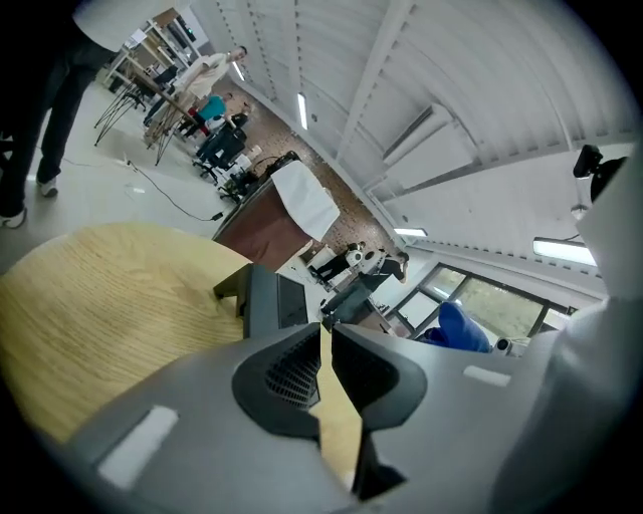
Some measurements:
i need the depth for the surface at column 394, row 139 214.3 centimeters
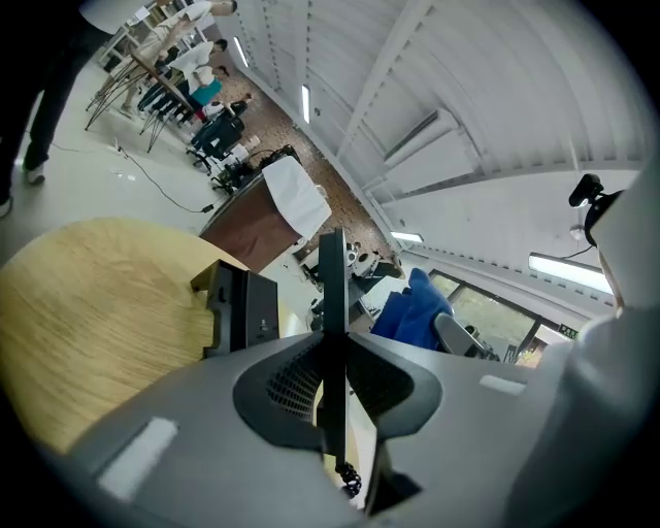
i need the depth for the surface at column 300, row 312 245.1 centimeters
